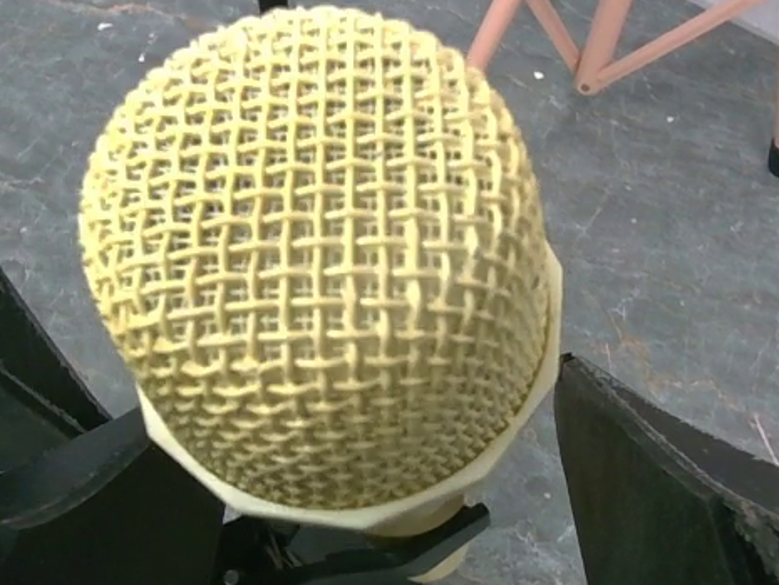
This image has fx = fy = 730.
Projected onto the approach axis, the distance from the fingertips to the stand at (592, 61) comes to thirty-three centimetres.
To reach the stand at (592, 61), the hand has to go right.
